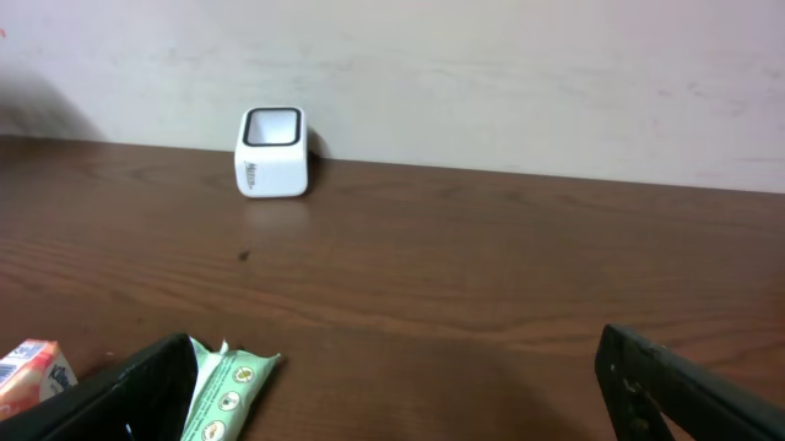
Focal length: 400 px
Check whether the width of the scanner at (271,151) is under 15 cm.
Yes
Tell me which of the mint-green packet at (227,391) and the scanner at (271,151) is more distant from the lens.
The scanner
Please estimate how far the orange box at (23,368) lies from the mint-green packet at (227,391).
11.1 cm
Depth reading at the orange box at (23,368)?
22.2 cm
